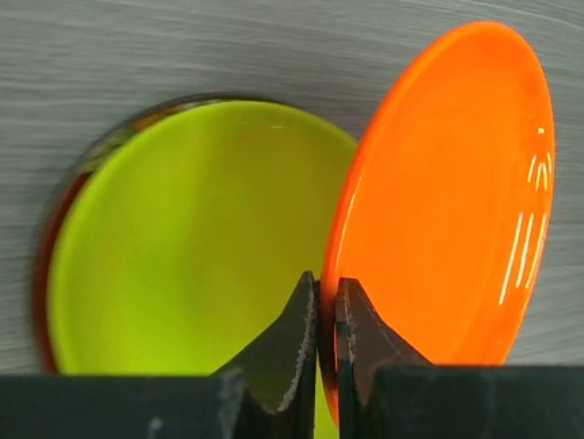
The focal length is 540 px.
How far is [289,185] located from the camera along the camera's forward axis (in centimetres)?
22.4

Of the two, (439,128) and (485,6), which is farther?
(485,6)

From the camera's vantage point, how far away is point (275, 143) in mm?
218

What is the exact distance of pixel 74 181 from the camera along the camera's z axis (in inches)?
7.60

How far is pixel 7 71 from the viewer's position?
0.677 feet

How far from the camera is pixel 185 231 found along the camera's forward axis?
206 millimetres

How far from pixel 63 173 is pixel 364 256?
0.122 m

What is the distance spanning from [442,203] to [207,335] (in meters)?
0.101

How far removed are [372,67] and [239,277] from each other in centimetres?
13.0

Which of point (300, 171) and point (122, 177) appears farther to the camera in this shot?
point (300, 171)

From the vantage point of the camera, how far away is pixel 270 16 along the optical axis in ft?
0.818

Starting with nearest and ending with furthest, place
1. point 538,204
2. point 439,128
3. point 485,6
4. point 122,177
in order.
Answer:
point 439,128
point 122,177
point 538,204
point 485,6

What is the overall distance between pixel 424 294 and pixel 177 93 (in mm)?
131

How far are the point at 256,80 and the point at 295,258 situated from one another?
0.273 ft

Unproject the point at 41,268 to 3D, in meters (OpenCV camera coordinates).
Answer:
(-0.085, 0.017, 0.189)

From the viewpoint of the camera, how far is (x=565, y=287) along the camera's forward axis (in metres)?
0.313

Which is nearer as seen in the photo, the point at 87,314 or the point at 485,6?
the point at 87,314

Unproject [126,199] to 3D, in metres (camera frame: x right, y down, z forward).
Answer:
(-0.058, -0.007, 0.194)

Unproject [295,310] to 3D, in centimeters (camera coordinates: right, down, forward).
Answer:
(0.1, 2.0, 11.7)

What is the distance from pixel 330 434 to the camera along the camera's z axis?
0.217 m

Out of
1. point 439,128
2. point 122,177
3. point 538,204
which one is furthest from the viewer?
point 538,204

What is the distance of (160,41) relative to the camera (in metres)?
0.229

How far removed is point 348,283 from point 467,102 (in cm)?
8.2
